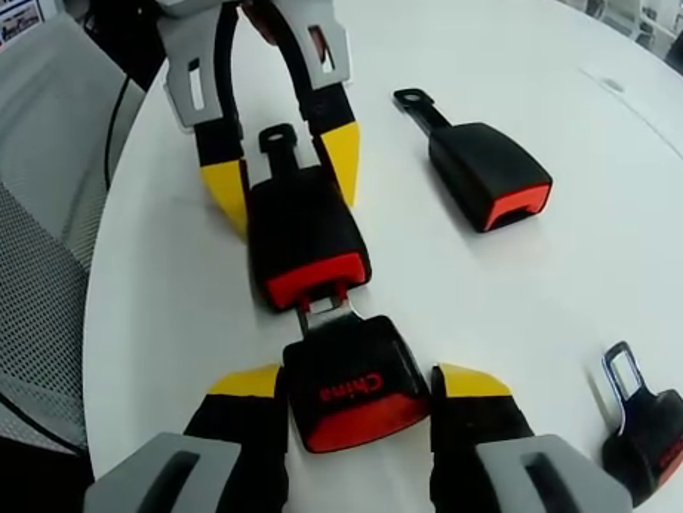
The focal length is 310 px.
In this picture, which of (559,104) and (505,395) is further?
(559,104)

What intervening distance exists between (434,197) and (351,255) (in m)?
0.078

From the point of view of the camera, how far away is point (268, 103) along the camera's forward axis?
0.868ft

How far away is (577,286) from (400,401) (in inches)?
4.60

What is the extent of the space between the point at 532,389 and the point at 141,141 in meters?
0.377

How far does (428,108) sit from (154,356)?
0.252 metres

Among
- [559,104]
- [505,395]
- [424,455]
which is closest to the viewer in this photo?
[505,395]

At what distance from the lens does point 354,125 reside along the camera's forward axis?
15.8cm

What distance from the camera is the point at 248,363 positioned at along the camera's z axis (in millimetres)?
136

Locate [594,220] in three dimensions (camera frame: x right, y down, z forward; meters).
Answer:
(0.166, -0.020, 0.156)

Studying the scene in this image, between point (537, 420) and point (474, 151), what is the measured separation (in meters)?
0.143

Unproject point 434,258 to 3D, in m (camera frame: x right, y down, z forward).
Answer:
(0.048, 0.001, 0.157)

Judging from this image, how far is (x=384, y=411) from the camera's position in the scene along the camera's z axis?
10.0 cm

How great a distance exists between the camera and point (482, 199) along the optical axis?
0.479 feet

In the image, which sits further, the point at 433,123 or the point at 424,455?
the point at 433,123

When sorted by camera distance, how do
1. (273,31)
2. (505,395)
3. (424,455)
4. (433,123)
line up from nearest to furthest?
(505,395), (424,455), (273,31), (433,123)

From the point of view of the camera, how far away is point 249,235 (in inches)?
5.83

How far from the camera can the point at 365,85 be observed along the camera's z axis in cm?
26.5

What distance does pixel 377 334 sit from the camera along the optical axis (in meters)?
0.121

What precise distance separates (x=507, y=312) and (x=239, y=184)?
15.0 cm

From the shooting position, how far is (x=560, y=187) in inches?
6.84

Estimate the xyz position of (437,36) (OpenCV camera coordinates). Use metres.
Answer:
(0.134, -0.303, 0.343)

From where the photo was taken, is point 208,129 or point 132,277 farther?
point 132,277
